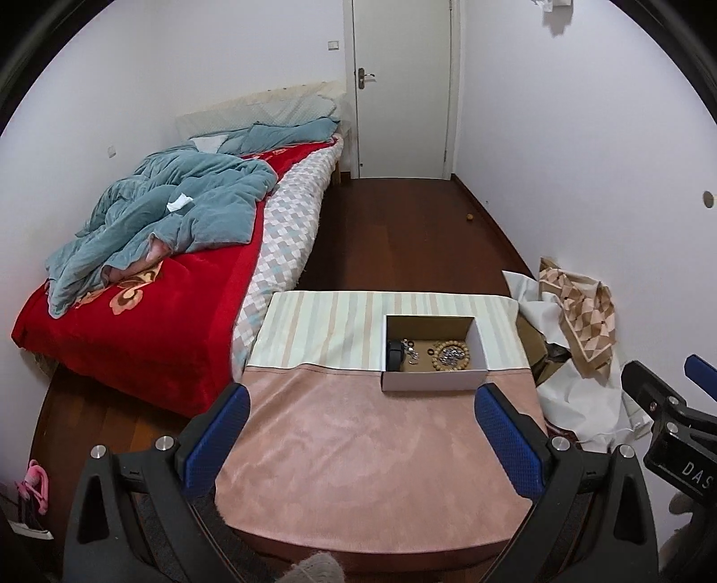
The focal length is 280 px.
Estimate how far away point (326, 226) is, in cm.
174.4
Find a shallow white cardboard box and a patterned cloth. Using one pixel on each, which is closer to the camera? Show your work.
Shallow white cardboard box: at (469, 379), depth ≈ 43.0 cm
Patterned cloth: at (292, 209), depth ≈ 91.7 cm
Compare the depths: 43.0 < 91.7
Closer: shallow white cardboard box
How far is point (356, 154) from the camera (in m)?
2.181
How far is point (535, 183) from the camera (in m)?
1.094
